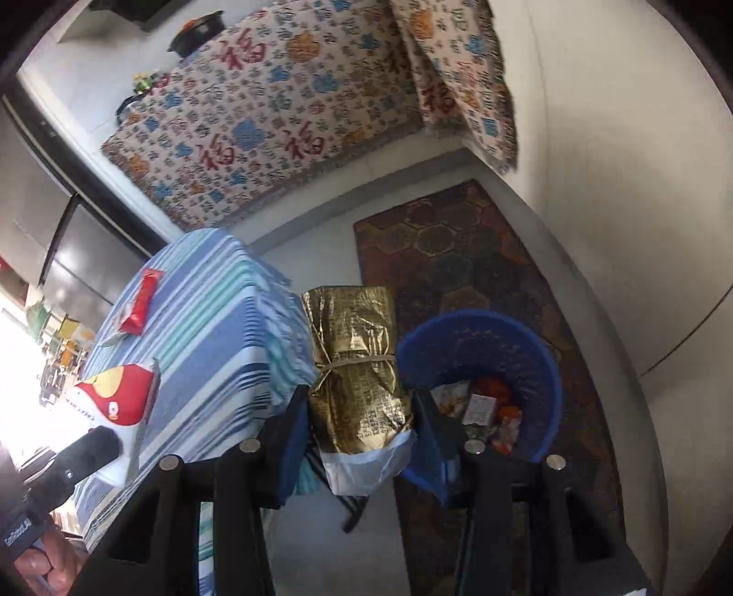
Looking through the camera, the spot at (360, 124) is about 68.8 centimeters away.
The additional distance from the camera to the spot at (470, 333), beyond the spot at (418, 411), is 32.7 centimeters.
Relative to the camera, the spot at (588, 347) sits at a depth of 47.3 centimeters.
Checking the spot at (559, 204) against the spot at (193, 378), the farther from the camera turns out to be the spot at (559, 204).
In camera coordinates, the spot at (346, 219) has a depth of 99.6 centimeters.
